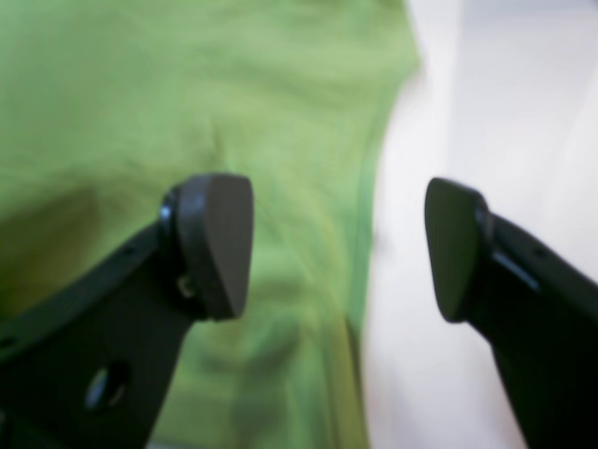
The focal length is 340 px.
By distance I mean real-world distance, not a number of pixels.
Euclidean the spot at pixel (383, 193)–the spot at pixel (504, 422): 0.159 meters
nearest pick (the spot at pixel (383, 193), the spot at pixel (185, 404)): The spot at pixel (185, 404)
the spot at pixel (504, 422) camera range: 0.195 meters
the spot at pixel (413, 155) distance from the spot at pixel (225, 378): 0.171 meters
